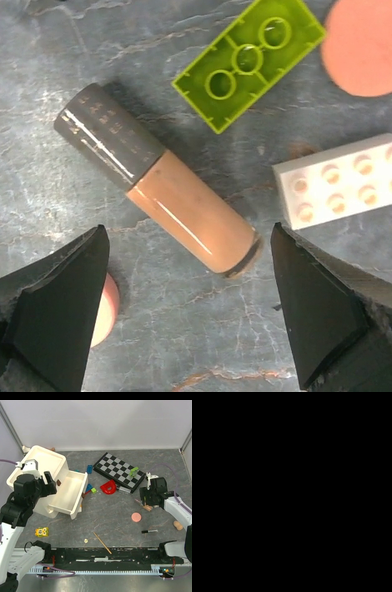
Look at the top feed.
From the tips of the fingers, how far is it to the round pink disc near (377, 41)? The round pink disc near (377, 41) is 12.8 centimeters away.
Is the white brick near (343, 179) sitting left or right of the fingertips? Pretty sure it's right.
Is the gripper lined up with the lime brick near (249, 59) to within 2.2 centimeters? No.
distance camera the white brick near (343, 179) Around 17.7 centimeters.
